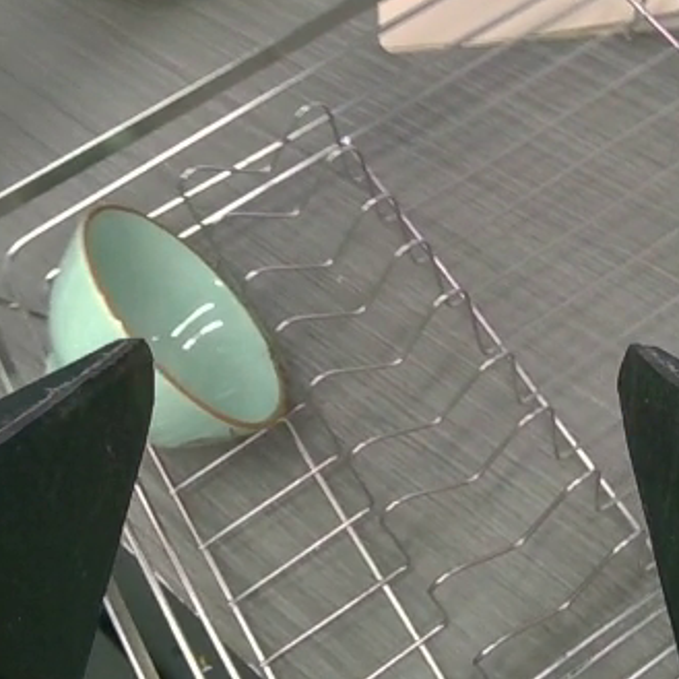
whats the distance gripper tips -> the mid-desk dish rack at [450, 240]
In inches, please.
12.2
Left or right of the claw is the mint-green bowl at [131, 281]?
left
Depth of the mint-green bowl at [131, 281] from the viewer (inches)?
14.5
